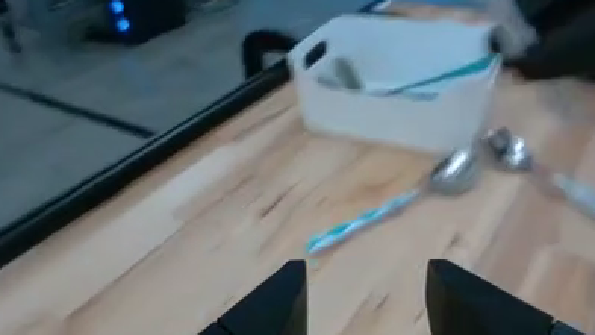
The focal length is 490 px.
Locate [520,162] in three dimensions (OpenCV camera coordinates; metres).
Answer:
(0.200, -0.004, 0.430)

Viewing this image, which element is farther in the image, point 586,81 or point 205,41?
point 205,41

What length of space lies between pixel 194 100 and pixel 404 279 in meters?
2.318

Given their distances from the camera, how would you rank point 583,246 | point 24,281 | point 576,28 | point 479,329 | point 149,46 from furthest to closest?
1. point 149,46
2. point 24,281
3. point 583,246
4. point 576,28
5. point 479,329

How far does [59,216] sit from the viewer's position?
43.6cm

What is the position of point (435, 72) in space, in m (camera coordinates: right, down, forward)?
(0.150, -0.103, 0.534)

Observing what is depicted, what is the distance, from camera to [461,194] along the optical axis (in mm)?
412

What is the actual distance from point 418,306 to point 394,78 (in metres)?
0.314

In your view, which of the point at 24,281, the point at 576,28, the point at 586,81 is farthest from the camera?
the point at 586,81

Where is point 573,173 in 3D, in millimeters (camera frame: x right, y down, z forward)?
(242, 5, 418)

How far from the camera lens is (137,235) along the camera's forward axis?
0.419m

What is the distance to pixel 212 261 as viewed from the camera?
0.381 meters

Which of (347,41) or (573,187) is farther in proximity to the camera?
(347,41)

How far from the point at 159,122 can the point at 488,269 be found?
2223 millimetres

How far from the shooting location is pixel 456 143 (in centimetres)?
45.1

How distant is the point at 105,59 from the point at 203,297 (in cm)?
313.2

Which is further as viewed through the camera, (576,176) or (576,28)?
(576,176)

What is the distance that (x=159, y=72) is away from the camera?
114.75 inches

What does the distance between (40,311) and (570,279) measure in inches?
14.87

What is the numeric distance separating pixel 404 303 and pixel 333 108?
0.223 meters

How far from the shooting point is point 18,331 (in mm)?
347

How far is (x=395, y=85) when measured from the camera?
56.5 centimetres

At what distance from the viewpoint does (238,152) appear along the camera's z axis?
0.510m
